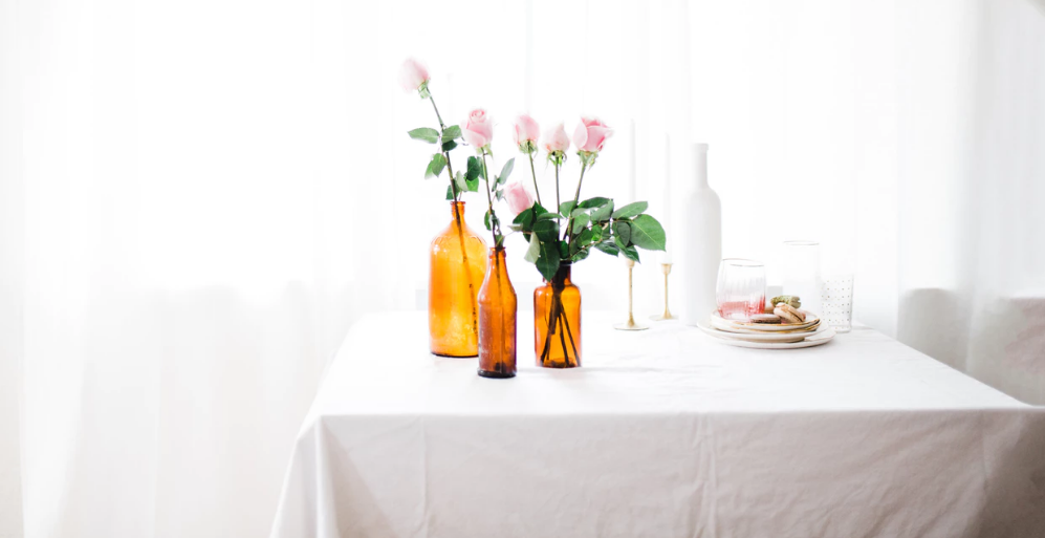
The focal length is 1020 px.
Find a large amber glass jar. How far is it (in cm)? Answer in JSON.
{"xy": [455, 287], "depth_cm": 176.4}
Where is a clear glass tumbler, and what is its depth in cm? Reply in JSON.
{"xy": [803, 274], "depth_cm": 194.0}
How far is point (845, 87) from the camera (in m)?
2.323
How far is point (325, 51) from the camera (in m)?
2.322
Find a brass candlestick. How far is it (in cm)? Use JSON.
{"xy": [630, 313], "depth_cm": 198.1}
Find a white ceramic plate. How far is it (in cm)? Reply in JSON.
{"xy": [762, 335], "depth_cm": 181.0}
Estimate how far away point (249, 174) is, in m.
2.344
